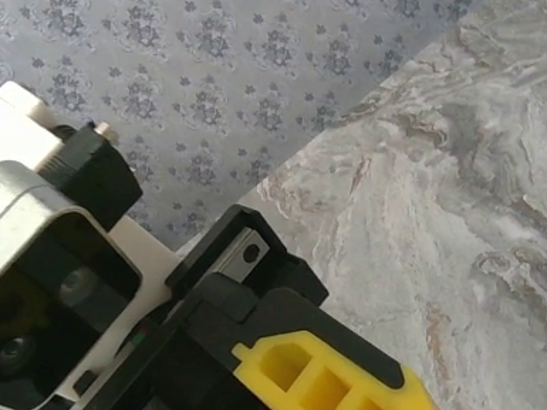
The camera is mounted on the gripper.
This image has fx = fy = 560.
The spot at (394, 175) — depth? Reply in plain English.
Looking through the camera, the spot at (394, 175) is about 59.1 cm away.

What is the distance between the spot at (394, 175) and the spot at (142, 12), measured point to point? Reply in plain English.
The real-world distance between the spot at (394, 175) and the spot at (142, 12) is approximately 33.5 cm.

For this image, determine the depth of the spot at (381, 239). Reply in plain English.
As far as I can tell, the spot at (381, 239) is 54.2 cm from the camera.

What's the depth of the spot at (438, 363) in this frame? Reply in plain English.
The camera is separated from the spot at (438, 363) by 42.7 cm.

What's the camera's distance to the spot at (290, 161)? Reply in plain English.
From where the picture was taken, the spot at (290, 161) is about 71.0 cm away.

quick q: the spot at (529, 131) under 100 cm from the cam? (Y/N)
Y.

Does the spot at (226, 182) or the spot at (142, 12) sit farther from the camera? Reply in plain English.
Between the spot at (226, 182) and the spot at (142, 12), the object deeper in the scene is the spot at (226, 182).

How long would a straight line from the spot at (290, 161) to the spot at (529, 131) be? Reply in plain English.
The straight-line distance between the spot at (290, 161) and the spot at (529, 131) is 27.6 cm.

